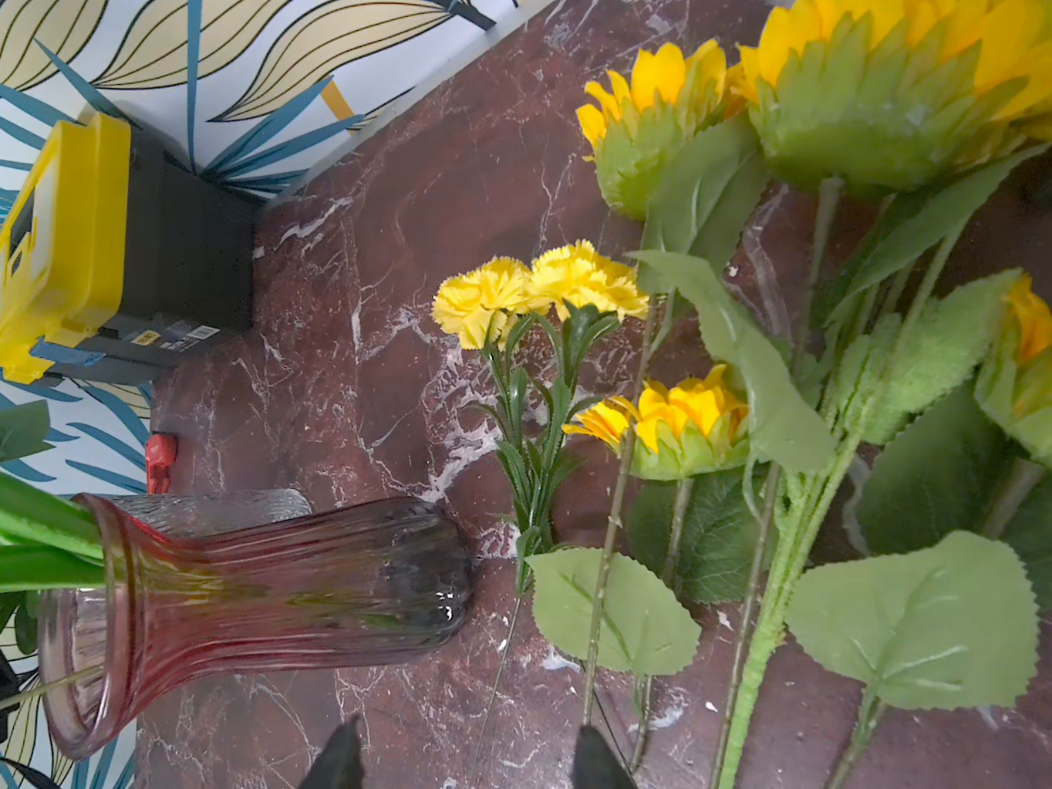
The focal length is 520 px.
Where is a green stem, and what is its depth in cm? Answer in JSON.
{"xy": [871, 708], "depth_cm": 21.7}
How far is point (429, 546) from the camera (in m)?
0.324
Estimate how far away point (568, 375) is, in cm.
29.2
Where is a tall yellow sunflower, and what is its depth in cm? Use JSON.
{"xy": [892, 91], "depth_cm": 16.7}
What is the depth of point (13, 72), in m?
0.448
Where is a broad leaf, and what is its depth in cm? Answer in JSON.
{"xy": [790, 435], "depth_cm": 19.3}
